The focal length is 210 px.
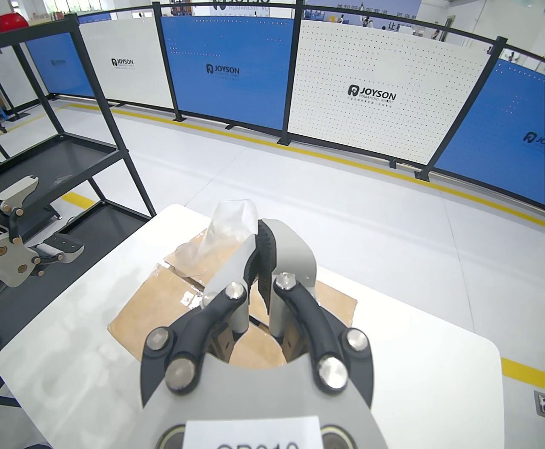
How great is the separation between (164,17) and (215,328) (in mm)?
2996

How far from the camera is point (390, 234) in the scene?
4.711ft

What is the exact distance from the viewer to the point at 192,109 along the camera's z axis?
2510 millimetres

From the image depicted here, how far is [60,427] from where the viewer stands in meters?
0.315

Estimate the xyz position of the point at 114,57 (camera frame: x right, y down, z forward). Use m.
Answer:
(-1.871, -2.119, 2.338)

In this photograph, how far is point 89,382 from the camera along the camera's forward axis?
36.9 cm

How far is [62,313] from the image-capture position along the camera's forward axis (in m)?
0.451

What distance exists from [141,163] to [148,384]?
2303 millimetres

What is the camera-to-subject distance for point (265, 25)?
168.8 cm

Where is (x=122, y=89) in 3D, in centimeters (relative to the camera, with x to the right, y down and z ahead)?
(-192.6, -185.9, 261.4)

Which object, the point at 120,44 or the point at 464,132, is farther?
the point at 120,44

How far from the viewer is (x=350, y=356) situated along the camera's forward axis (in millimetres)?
66

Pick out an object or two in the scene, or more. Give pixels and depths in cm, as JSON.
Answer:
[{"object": "box", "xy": [157, 293], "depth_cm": 30.3}]

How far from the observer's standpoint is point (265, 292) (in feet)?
0.361

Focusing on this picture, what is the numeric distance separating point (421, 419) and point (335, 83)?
2267mm

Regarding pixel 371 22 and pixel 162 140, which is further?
pixel 162 140

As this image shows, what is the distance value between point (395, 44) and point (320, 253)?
1779mm
